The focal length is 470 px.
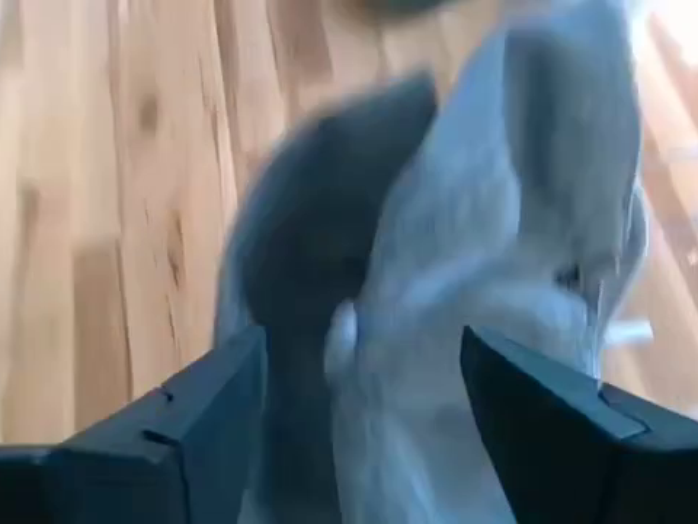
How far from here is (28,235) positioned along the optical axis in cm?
35.8

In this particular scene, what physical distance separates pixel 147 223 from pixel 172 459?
0.33 meters

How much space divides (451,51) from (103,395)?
35.7 cm

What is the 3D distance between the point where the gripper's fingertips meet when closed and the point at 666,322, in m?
0.26

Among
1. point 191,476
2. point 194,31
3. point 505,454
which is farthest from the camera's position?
point 194,31

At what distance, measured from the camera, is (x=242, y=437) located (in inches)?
3.25

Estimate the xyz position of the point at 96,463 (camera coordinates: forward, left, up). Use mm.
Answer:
(38, 21, -17)

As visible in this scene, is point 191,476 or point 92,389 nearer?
point 191,476

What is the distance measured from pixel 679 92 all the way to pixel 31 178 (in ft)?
1.62

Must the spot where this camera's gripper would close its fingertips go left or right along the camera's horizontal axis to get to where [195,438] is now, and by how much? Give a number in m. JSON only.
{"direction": "left", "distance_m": 0.025}

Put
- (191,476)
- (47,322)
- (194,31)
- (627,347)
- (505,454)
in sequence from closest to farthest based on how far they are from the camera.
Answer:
1. (191,476)
2. (505,454)
3. (627,347)
4. (47,322)
5. (194,31)

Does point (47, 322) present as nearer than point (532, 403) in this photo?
No

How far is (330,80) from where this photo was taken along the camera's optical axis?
1.204ft

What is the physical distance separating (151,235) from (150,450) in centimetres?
32.1

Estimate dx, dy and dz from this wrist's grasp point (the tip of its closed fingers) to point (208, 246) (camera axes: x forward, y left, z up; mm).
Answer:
(227, 108, 30)

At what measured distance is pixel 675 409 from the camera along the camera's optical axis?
27.3cm

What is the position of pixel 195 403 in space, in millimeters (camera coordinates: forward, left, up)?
(66, 22, -20)

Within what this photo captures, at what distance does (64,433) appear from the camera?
1.011ft

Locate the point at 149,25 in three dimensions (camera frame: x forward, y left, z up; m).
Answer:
(0.409, 0.180, 0.212)

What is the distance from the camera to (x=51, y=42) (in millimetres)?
418

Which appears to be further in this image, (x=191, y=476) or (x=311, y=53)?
(x=311, y=53)

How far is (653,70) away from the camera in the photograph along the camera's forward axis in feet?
1.10

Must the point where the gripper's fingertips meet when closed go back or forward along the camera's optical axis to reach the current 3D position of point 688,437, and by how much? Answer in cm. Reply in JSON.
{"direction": "back", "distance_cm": 4.8}

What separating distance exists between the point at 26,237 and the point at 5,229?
0.078 feet

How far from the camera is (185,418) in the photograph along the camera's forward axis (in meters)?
0.06

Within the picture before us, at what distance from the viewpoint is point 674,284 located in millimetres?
293
